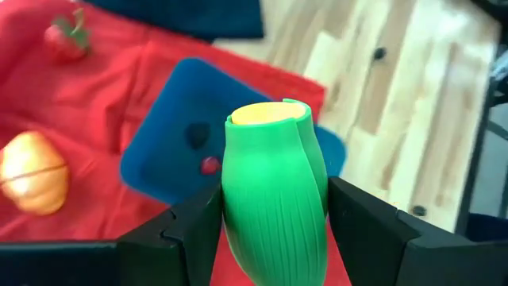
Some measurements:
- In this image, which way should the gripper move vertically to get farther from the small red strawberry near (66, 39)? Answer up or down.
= down
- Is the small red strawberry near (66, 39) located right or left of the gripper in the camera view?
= left
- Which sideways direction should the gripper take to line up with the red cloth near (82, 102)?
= left
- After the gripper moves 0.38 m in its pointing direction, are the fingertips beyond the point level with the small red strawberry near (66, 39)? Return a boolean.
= True
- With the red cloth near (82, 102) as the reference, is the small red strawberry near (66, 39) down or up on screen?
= up
